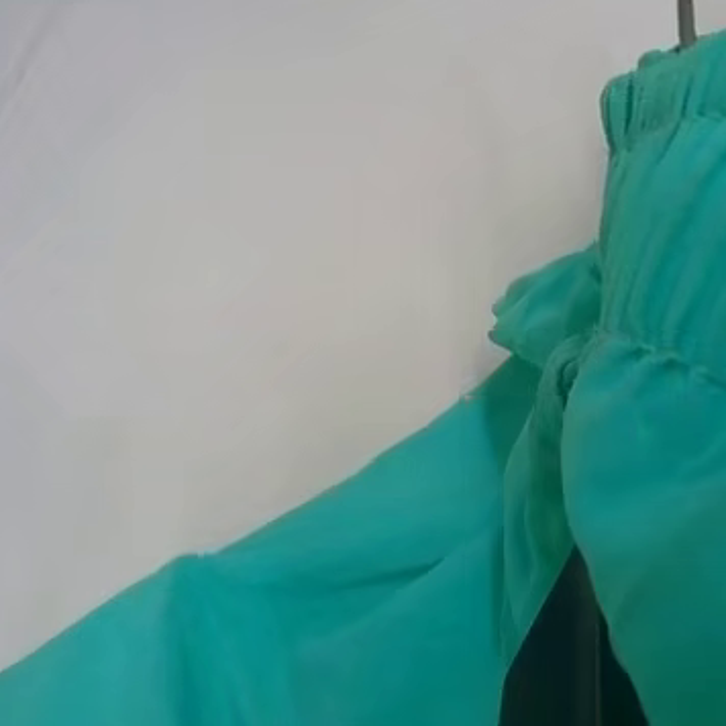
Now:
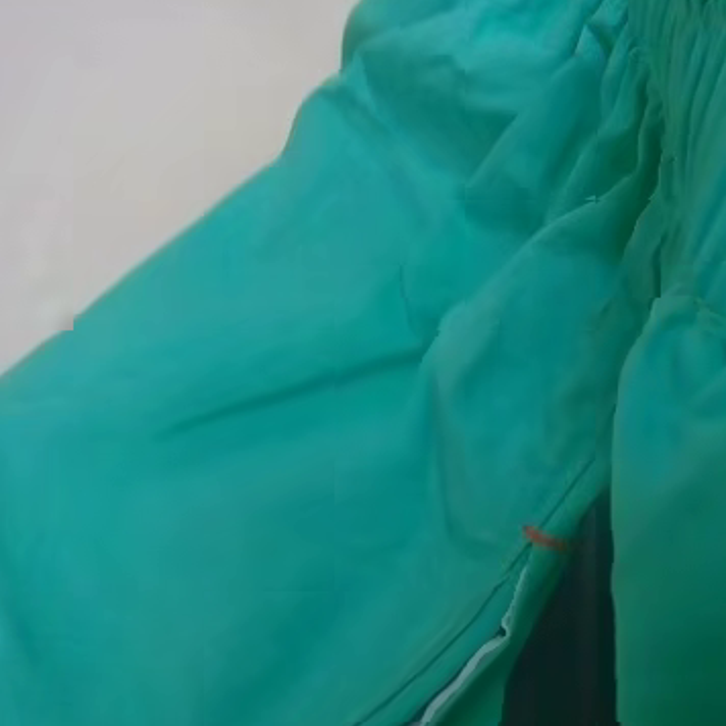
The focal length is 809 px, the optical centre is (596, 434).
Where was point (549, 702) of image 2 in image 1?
on the gripper
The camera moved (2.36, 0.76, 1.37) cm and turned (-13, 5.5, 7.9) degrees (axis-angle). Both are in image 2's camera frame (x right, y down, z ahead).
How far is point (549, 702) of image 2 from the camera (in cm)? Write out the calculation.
Match in image 1: it moves with the camera, so can't triangulate
Depth ≈ 6.2 cm
